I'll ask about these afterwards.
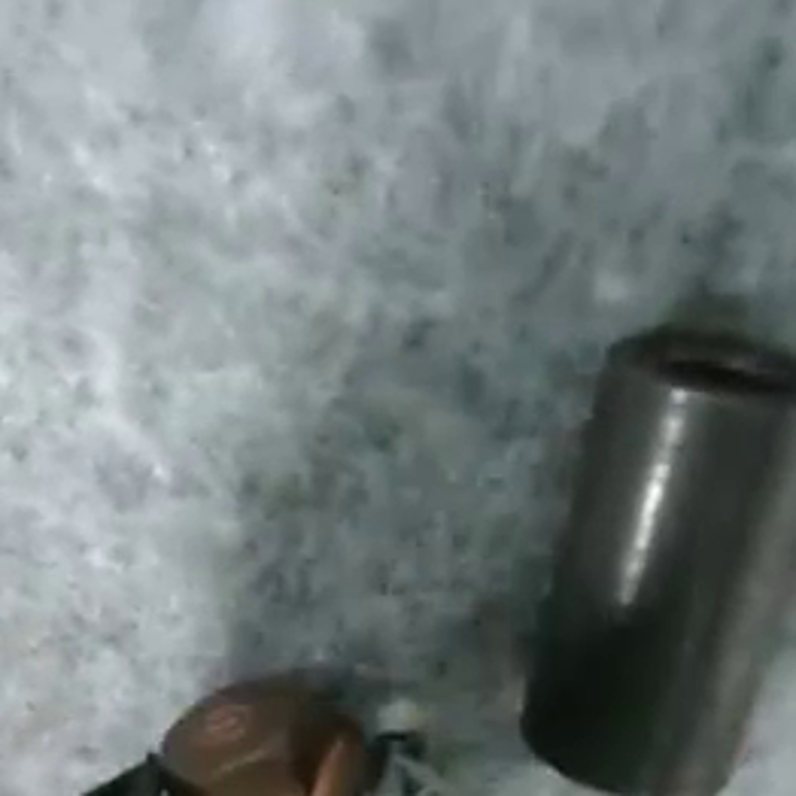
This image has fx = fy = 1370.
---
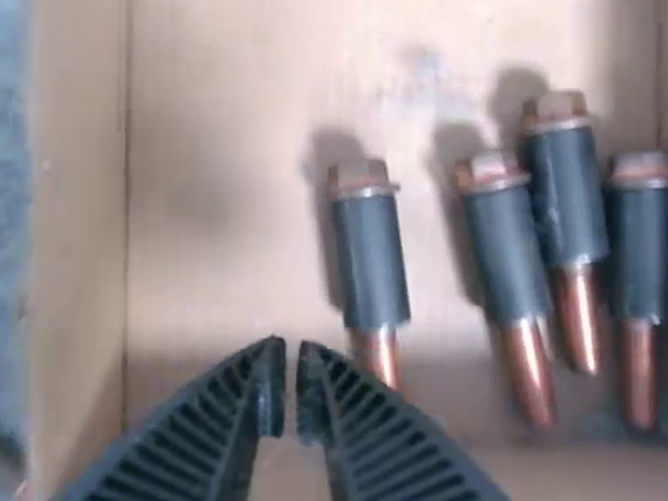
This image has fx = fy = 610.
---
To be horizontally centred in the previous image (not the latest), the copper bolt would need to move right.
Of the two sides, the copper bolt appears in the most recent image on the right.
